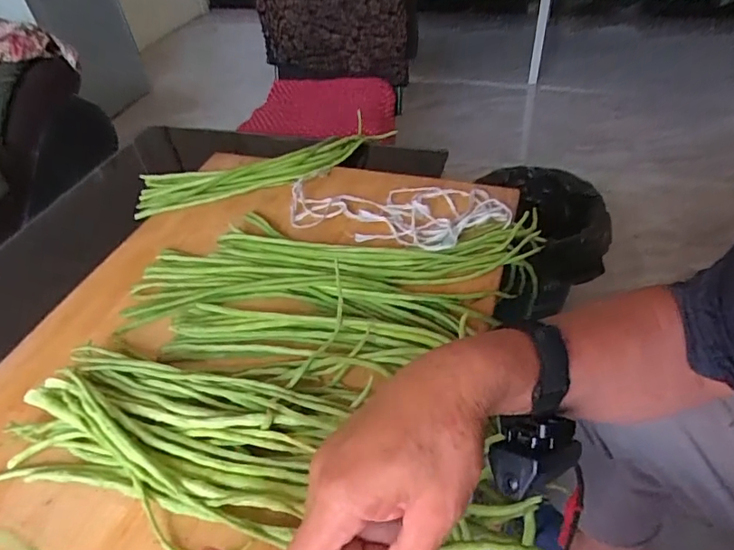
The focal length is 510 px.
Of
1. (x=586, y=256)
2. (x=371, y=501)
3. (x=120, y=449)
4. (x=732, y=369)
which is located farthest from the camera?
(x=586, y=256)

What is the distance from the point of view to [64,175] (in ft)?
4.79

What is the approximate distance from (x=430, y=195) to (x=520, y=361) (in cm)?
43.8

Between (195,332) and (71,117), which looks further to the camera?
(71,117)

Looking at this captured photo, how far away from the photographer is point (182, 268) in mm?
635

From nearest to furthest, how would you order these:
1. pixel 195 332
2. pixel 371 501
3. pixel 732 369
pixel 371 501 < pixel 732 369 < pixel 195 332

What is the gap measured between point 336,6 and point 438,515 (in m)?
1.42

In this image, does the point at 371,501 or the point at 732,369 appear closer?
the point at 371,501

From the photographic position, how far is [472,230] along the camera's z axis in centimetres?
64.2

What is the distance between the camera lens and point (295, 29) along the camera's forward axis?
1.37 meters

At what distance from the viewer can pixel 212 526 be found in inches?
16.06

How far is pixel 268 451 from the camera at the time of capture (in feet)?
1.42

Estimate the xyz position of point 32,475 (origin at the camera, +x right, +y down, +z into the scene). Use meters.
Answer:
(-0.298, 0.179, 0.454)

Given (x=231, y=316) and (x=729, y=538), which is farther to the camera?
(x=729, y=538)

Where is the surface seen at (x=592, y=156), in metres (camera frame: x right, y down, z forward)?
(0.747, -0.394, 1.689)

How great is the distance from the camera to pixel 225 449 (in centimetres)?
43.4

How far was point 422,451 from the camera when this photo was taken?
0.26m

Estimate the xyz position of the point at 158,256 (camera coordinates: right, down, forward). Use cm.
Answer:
(-26.7, -2.4, 65.3)

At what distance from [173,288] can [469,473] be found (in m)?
0.46

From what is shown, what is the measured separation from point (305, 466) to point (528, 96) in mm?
2114

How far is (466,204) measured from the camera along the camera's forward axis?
0.70m

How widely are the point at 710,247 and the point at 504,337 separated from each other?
122.6cm

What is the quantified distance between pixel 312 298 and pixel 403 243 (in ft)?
0.45
